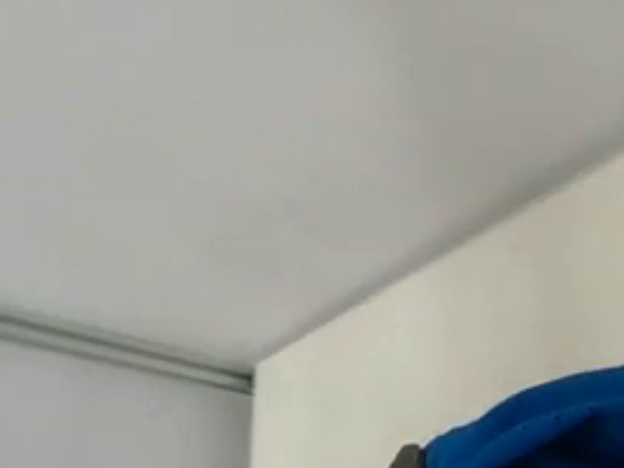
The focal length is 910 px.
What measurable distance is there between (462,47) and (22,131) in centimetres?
35.5

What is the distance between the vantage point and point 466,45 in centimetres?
66.1

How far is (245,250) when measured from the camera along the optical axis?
0.924 metres

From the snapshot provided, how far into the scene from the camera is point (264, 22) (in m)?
0.654

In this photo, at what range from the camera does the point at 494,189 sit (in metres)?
0.816

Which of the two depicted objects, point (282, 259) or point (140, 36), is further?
point (282, 259)

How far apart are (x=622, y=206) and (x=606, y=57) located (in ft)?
0.451

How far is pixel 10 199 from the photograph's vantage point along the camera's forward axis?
0.858m

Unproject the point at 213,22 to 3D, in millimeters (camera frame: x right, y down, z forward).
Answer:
(-64, -142, 657)

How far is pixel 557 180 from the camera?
0.796 metres

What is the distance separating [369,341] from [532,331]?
0.249 metres

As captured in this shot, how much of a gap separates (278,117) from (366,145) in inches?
3.08

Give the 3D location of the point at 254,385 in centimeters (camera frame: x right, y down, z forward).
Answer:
(-7.1, 19.6, 118.0)

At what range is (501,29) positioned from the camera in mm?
646

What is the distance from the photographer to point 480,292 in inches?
33.77

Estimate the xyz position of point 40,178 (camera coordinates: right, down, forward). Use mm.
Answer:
(-227, -45, 826)

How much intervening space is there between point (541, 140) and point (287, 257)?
29.7 centimetres

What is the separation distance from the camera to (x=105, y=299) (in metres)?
1.026

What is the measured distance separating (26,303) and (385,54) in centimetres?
55.0
